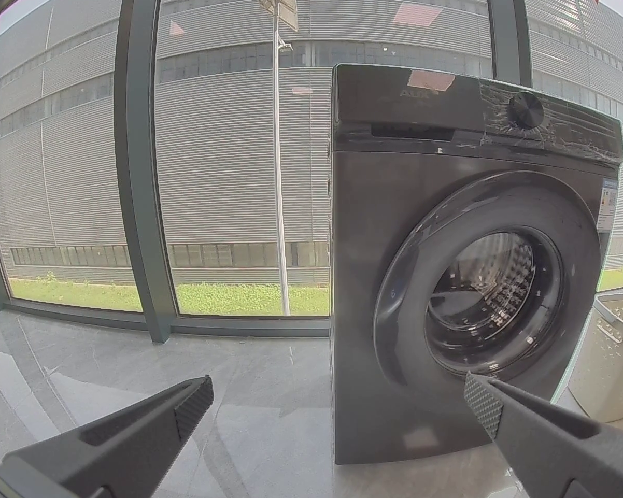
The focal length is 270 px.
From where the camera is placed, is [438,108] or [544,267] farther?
[544,267]

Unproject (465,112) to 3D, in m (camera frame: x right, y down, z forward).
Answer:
(0.209, -0.188, 0.309)

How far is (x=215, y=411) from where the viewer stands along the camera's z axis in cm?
73.0

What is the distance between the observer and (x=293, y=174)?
0.979 metres

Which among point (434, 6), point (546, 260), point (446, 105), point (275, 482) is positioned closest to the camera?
point (446, 105)

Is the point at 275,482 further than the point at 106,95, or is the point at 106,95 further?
the point at 106,95

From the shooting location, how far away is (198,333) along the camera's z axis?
1118mm

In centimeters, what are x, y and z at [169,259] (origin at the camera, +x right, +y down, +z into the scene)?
(-61.4, 4.8, 110.0)

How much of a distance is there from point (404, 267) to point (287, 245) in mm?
715

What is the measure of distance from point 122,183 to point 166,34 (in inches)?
24.57

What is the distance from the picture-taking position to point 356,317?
1.360 feet

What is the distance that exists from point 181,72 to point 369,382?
3.916ft

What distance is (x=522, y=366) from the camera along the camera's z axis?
0.448 m

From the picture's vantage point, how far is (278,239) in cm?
104.8

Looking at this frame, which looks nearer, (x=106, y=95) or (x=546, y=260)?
(x=546, y=260)

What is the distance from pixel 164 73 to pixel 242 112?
1.251 ft

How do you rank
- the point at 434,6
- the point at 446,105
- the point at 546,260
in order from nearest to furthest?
the point at 446,105, the point at 546,260, the point at 434,6

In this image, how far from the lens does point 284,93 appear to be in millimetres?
894

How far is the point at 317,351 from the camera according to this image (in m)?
1.015

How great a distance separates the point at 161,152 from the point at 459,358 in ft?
3.917

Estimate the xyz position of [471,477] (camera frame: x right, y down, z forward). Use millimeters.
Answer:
(373, 558, 459)

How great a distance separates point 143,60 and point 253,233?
817 millimetres

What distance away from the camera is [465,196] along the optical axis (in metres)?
0.350
